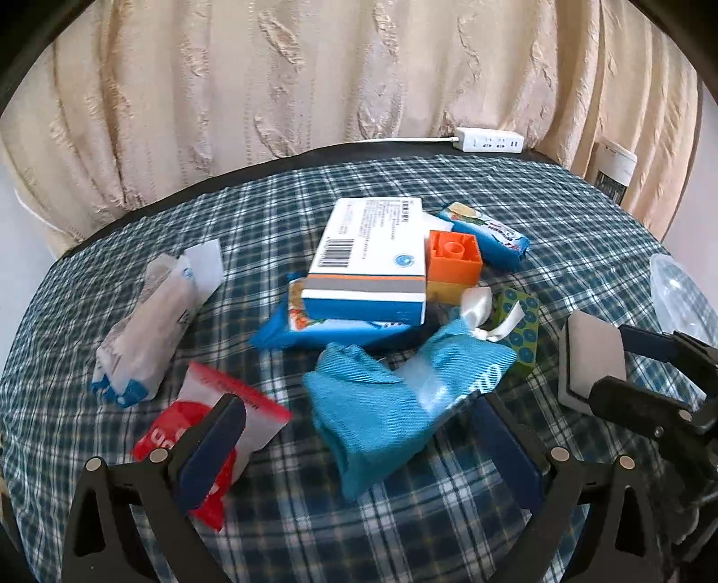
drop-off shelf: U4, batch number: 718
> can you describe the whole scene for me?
a table covered in a dark plaid cloth has a pile of things in the middle, including a white carton, blue packets, an orange toy brick and a bunched-up blue fabric item. more packets lie off to the left, and black gripper parts poke in from the bottom and right. behind the table there's a cream curtain and a white power strip.
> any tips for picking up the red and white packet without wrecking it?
grip it gently and lift slowly so the soft wrapper doesn't get crushed or torn.
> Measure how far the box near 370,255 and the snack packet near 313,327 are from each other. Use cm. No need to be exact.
5
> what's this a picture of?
a robot's gripper fingers reaching over a table with a checked cloth, where packets, a carton and other small items are lying about.
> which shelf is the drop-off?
shelf U4
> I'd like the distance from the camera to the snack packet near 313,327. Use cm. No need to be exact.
15
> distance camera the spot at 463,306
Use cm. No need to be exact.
14
